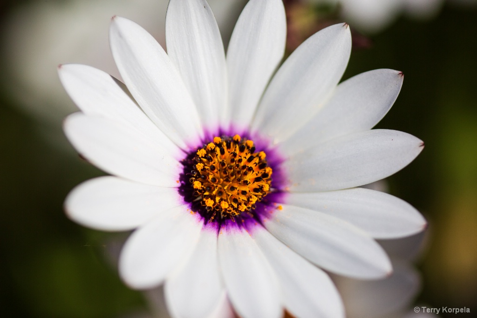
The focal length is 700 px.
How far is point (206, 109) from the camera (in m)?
0.108
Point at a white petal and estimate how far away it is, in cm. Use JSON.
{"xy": [364, 211], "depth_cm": 9.9}
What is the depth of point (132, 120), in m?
0.098
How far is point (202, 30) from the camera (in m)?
0.100
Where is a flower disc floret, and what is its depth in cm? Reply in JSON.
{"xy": [230, 177], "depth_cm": 11.3}
